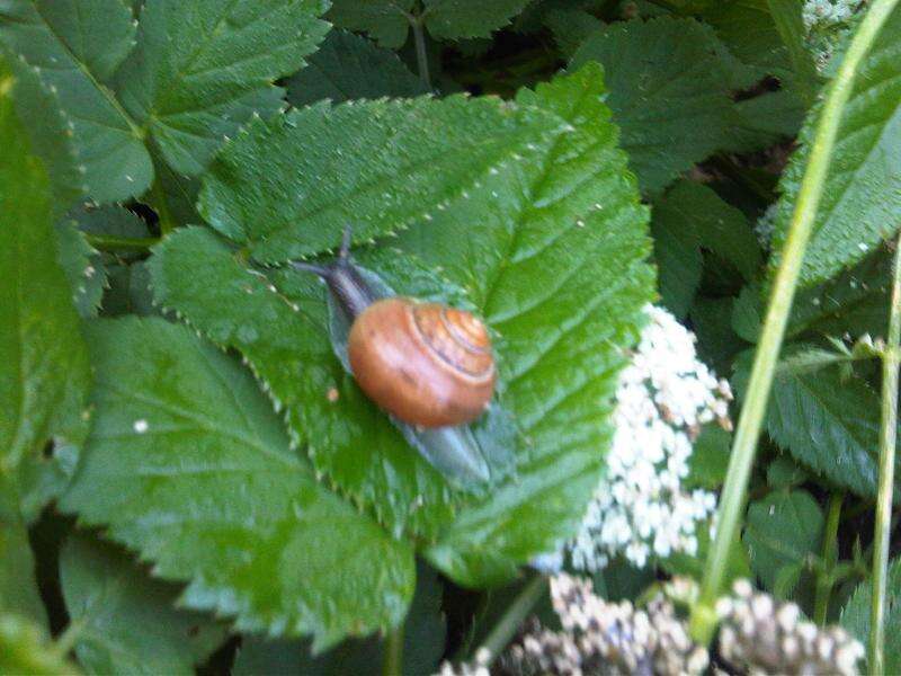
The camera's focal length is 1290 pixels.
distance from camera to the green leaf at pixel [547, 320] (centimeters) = 19.0
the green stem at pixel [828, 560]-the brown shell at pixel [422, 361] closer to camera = brown shell
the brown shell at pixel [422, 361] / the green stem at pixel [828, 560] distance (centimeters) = 8.3
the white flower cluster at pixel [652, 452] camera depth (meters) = 0.190
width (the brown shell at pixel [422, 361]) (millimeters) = 22
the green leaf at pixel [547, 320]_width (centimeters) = 3.7
